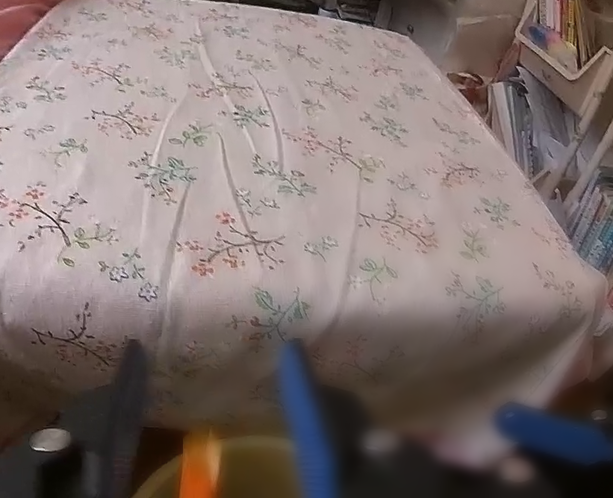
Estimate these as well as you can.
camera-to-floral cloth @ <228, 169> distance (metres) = 0.301
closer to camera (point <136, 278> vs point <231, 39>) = point <136, 278>
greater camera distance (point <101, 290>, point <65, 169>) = point <65, 169>
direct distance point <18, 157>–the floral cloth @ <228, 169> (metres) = 0.143
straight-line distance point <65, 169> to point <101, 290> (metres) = 0.102
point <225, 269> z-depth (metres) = 0.233
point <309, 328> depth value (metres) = 0.237
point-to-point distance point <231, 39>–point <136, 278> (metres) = 0.354
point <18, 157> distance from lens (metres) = 0.255
